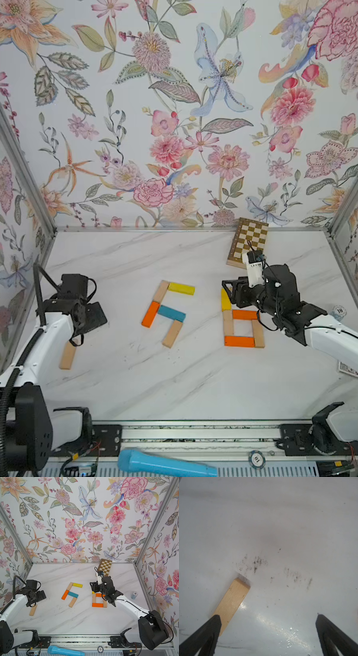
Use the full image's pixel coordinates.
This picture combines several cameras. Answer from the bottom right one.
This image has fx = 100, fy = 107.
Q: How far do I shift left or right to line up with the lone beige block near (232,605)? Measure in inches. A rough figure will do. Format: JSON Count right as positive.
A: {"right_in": -2}
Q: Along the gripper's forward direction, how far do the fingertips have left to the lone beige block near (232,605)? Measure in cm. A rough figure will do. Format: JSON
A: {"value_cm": 5}
